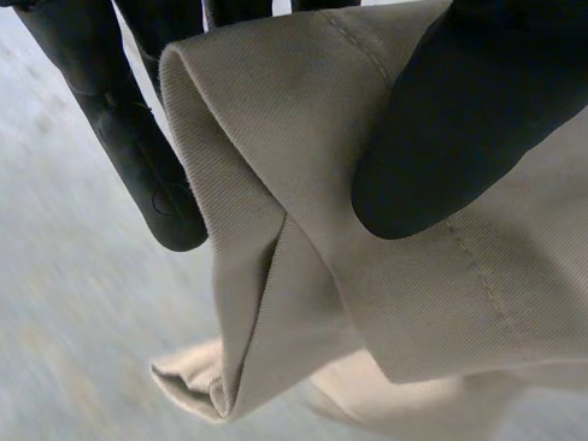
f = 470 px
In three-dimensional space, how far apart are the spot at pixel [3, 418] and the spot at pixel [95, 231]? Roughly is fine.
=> Somewhere around 236mm.
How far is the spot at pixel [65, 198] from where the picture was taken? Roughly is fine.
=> Roughly 617mm.
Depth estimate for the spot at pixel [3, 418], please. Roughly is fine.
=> Somewhere near 529mm.
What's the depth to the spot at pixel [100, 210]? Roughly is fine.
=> Roughly 616mm from the viewpoint.
